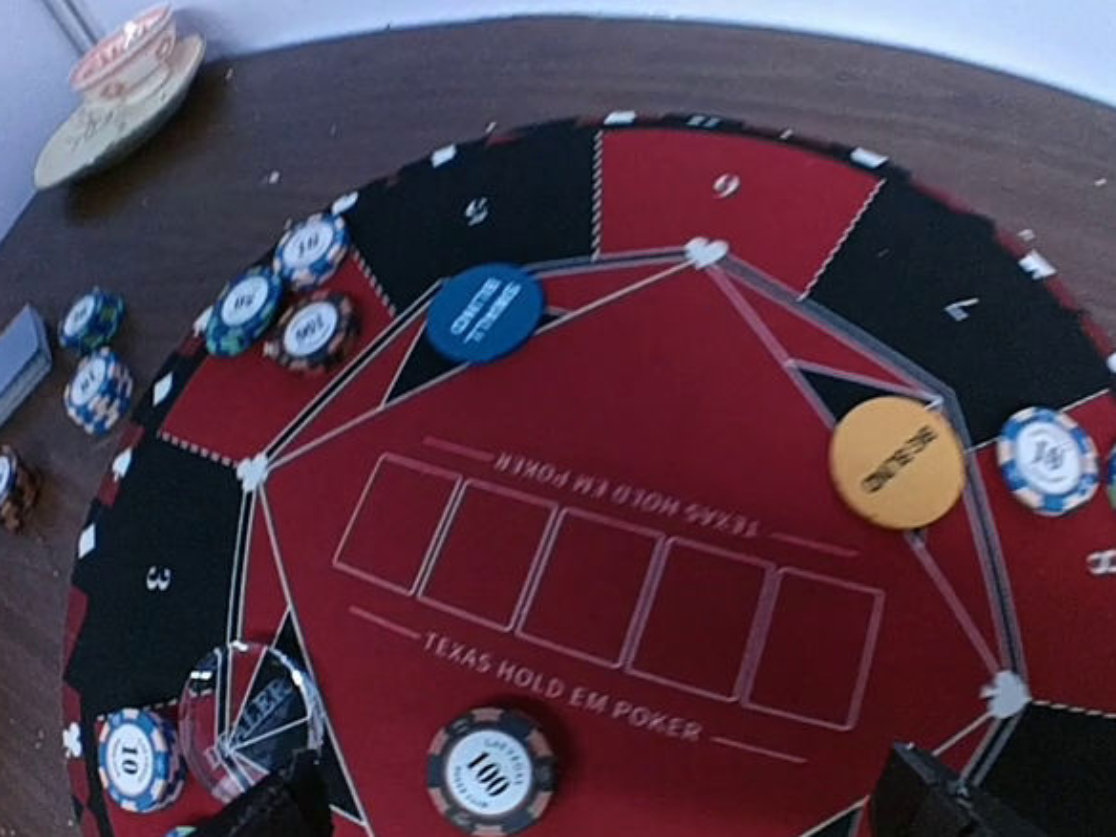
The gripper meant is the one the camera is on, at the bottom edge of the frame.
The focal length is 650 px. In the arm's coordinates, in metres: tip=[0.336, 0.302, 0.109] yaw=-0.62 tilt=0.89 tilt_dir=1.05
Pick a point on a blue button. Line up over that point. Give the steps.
Blue button: at (484, 314)
Spot straight below the gripper: (652, 780)
Gap right in the picture ~ -0.059 m
Gap up in the picture ~ 0.173 m
Picture right, in the arm's axes = (cos(yaw), sin(yaw)) = (cos(-0.62), sin(-0.62)) = (0.814, -0.581)
Picture up, in the arm's axes = (-sin(yaw), cos(yaw)) = (0.581, 0.814)
Move = gap right * picture right + gap up * picture up = -0.059 * (0.814, -0.581) + 0.173 * (0.581, 0.814) = (0.052, 0.175) m
New position = tip + move = (0.336, 0.302) + (0.052, 0.175) = (0.388, 0.477) m
Length of the move = sqrt(0.052**2 + 0.175**2) = 0.183 m
Lined up to begin with (within 0.02 m)? 0.183 >= 0.02, so no
